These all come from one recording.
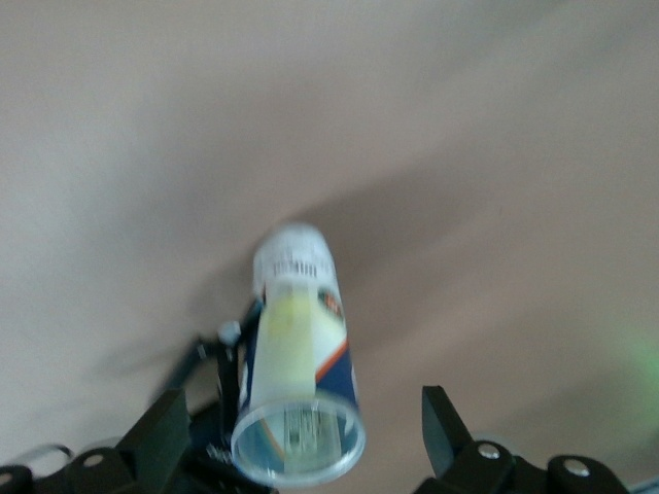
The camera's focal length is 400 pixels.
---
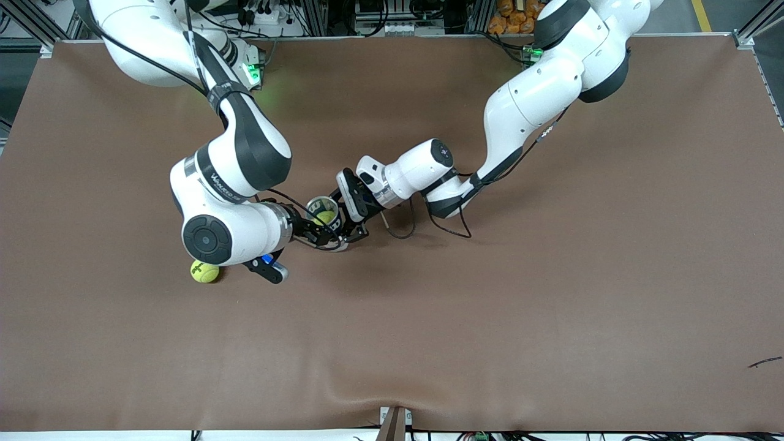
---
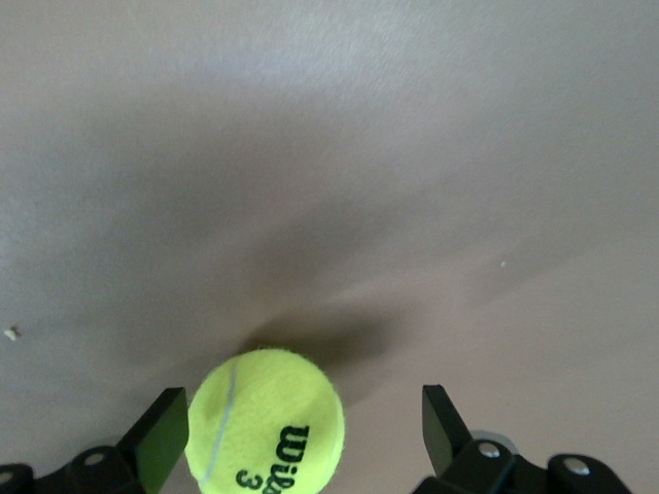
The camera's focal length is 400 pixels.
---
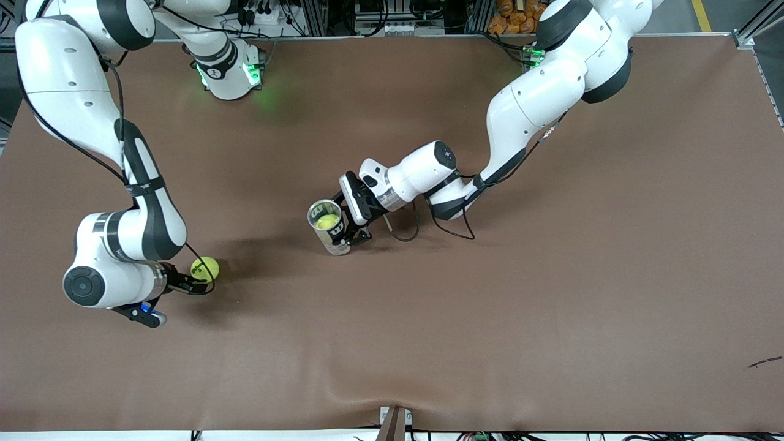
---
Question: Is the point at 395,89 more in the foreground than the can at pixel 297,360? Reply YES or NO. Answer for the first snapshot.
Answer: NO

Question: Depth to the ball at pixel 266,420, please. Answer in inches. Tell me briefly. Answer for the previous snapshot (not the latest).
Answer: Looks like 5.8 inches.

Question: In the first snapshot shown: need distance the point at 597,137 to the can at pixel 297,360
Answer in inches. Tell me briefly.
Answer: Estimated: 13.2 inches.

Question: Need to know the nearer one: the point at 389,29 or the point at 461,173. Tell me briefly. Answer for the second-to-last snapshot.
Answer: Should be the point at 389,29.

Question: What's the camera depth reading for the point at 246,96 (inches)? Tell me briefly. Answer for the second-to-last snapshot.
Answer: I'd say 6.1 inches.

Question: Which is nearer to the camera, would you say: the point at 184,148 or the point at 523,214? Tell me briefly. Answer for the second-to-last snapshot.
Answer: Should be the point at 184,148.

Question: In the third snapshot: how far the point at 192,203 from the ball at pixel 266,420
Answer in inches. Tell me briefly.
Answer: That's roughly 3.6 inches.

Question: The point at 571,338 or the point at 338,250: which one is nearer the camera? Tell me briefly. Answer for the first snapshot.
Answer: The point at 338,250 sits closer.

